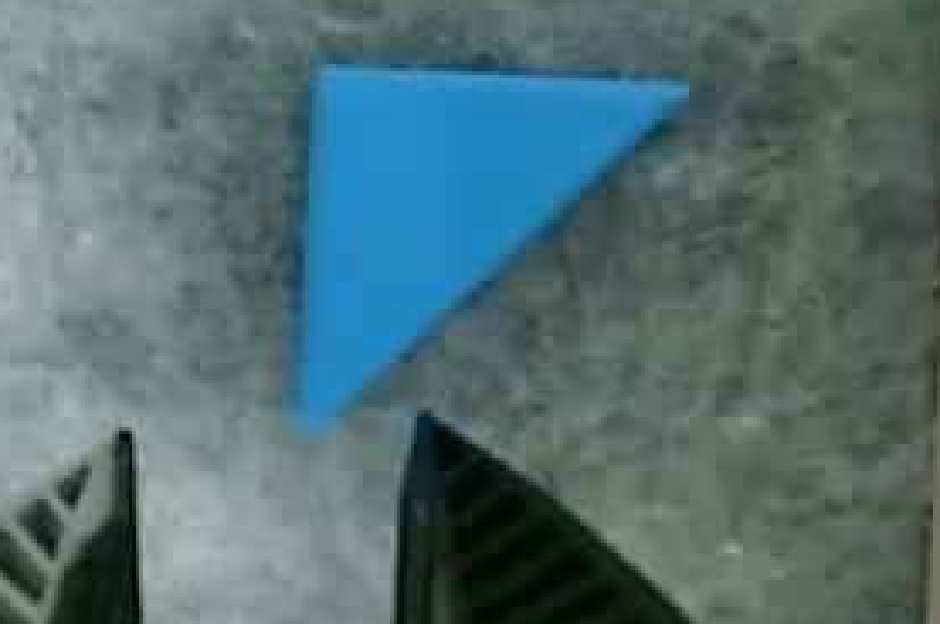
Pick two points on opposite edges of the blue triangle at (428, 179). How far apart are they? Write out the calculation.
Actual span ~ 2.2 cm
Endpoints: (327, 64), (502, 262)
Apparent span = sqrt((502 - 327)**2 + (262 - 64)**2) = 264 px
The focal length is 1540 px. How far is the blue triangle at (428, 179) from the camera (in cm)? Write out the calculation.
Depth = focal length * actual span / apparent span = 1540 * 2.2 / 264 = 12.8 cm
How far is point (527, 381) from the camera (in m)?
0.14
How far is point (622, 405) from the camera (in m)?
0.14
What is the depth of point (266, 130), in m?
0.14
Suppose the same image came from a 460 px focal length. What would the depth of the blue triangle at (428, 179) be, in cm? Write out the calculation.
Depth = focal length * actual span / apparent span = 460 * 2.2 / 264 = 3.8 cm
